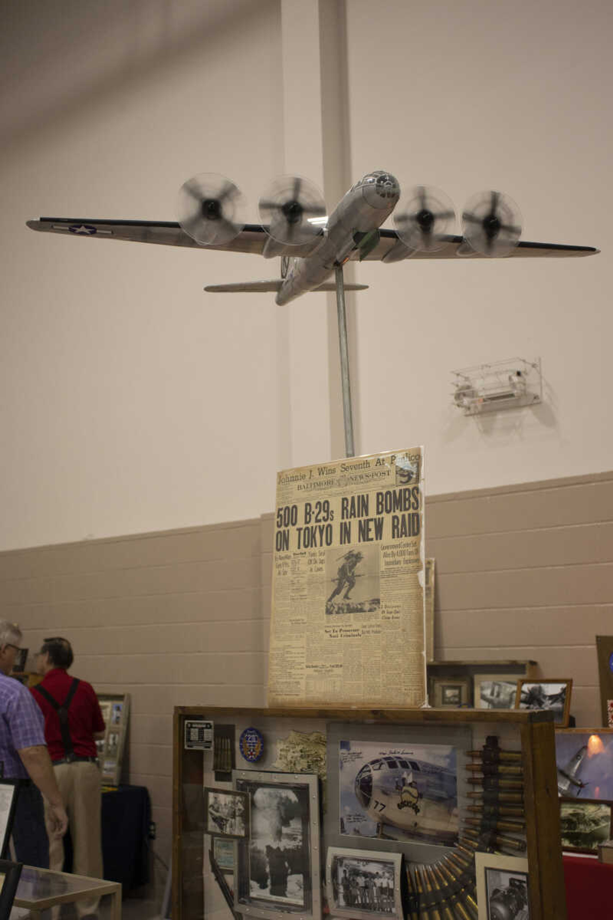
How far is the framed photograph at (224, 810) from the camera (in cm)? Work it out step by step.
Edges: (226, 789), (226, 837)
True span ~ 12.1 cm
Span in the image = 837 - 789 = 48 px
Focal length ~ 880 px
Distance = focal length * true span / span in the image = 880 * 12.1 / 48 = 221.8 cm
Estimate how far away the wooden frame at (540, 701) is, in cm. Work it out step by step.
Edges: (515, 703), (570, 703)
True span ~ 24.9 cm
Span in the image = 570 - 515 = 55 px
Distance = focal length * true span / span in the image = 880 * 24.9 / 55 = 398.4 cm
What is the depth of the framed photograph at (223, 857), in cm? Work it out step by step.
Edges: (221, 837), (226, 874)
True span ~ 9.2 cm
Span in the image = sqrt((226 - 221)**2 + (874 - 837)**2) = 37 px
Distance = focal length * true span / span in the image = 880 * 9.2 / 37 = 218.8 cm
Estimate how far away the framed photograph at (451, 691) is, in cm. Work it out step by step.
Edges: (429, 693), (472, 693)
True span ~ 21.9 cm
Span in the image = 472 - 429 = 43 px
Distance = focal length * true span / span in the image = 880 * 21.9 / 43 = 448.2 cm
